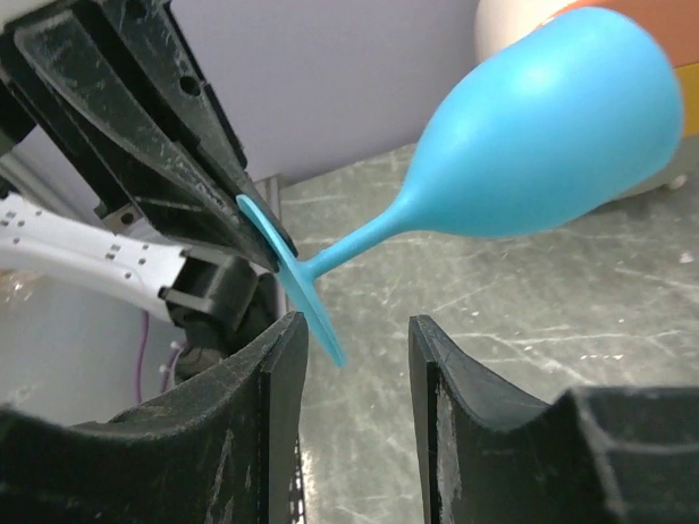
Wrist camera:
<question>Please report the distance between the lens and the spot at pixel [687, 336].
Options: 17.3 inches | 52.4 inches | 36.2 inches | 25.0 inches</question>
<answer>17.3 inches</answer>
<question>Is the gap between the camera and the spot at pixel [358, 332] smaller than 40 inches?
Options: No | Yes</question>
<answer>Yes</answer>
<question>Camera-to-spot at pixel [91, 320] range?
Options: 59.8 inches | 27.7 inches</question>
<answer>27.7 inches</answer>
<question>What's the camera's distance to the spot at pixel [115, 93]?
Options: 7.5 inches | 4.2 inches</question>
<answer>7.5 inches</answer>
